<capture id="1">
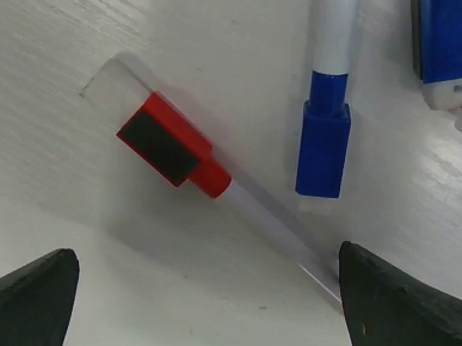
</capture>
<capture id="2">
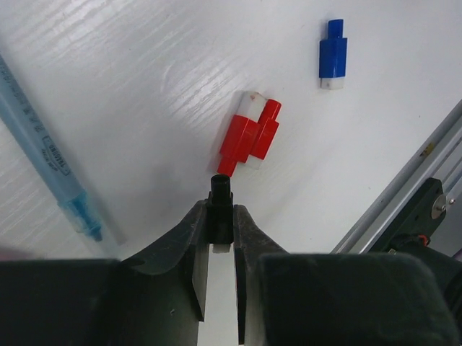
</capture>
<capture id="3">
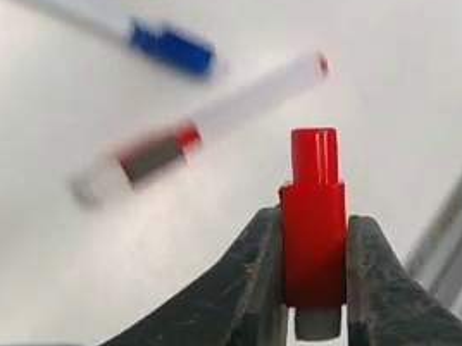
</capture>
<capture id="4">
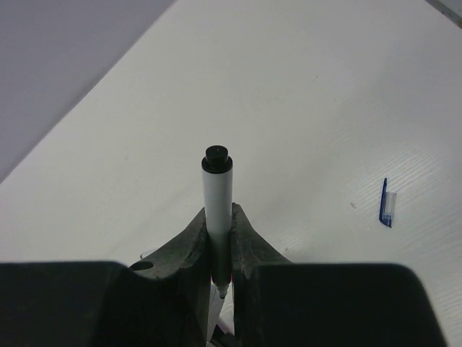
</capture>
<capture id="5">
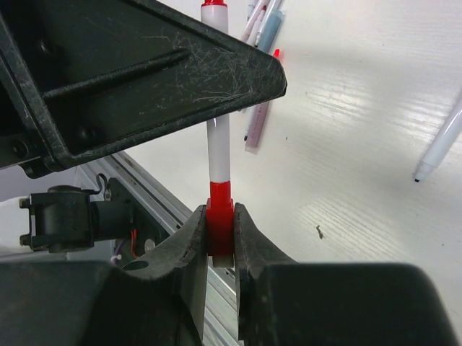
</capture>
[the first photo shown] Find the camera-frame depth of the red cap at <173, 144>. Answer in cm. 13.0 centimetres
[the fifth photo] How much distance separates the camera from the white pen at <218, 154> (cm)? 12.0 centimetres
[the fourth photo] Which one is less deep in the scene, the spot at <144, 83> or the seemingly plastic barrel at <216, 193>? the seemingly plastic barrel at <216, 193>
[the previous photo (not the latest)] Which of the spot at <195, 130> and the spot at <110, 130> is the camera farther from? the spot at <110, 130>
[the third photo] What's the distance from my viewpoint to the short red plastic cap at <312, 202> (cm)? 12.9 centimetres
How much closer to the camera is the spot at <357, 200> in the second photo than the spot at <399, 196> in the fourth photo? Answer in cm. 4.5 centimetres
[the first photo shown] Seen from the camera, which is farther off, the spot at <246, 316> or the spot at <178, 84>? the spot at <246, 316>
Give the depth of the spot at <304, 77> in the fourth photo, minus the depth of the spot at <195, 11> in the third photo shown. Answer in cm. 8.7 centimetres
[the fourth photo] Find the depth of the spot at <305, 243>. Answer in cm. 32.5 centimetres
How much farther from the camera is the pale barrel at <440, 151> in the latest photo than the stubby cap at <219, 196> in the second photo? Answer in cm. 5.0 centimetres
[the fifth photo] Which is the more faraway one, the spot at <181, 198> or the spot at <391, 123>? the spot at <181, 198>
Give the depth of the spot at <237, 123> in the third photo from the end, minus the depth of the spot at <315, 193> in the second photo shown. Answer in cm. 7.0 centimetres
